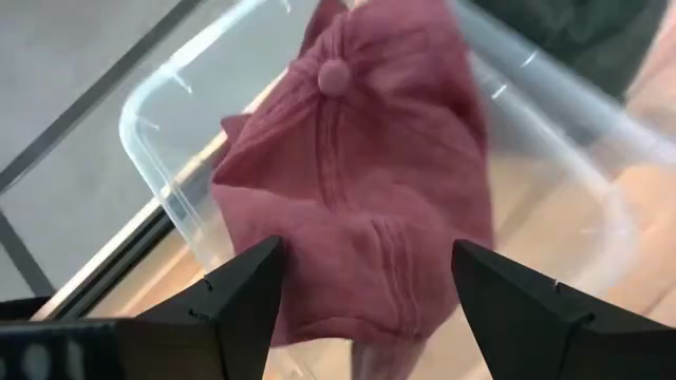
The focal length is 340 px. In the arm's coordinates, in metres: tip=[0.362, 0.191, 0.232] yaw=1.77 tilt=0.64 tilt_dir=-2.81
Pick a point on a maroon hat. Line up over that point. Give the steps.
Maroon hat: pixel (359, 158)
Going straight down, the gripper lands at: (372, 253)
Offset right in the image ≈ -0.004 m
Offset up in the image ≈ 0.036 m
Image right, in the arm's axes = (cos(yaw), sin(yaw)) = (cos(1.77), sin(1.77)) = (-0.198, 0.980)
Image up, in the arm's axes = (-sin(yaw), cos(yaw)) = (-0.980, -0.198)
Move = offset right · image right + offset up · image up = -0.004 · (-0.198, 0.980) + 0.036 · (-0.980, -0.198) = (-0.034, -0.011) m
Goal = tip + move = (0.362, 0.191) + (-0.034, -0.011) = (0.328, 0.180) m
Length of the move = √((-0.034)² + (-0.011)²) = 0.036 m
Already lined up (within 0.02 m)? 0.036 ≥ 0.02, so no
